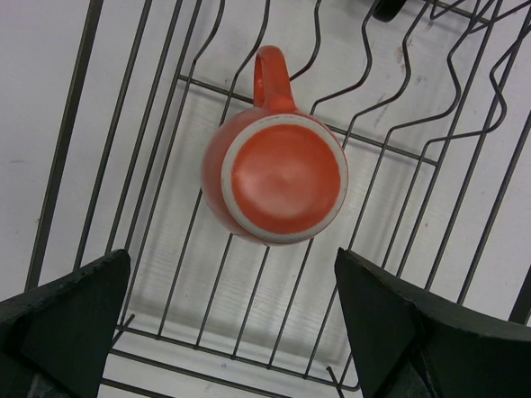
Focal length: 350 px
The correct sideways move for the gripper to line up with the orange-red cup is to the right.
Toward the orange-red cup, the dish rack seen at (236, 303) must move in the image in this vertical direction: up.
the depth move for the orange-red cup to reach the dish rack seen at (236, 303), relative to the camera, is farther
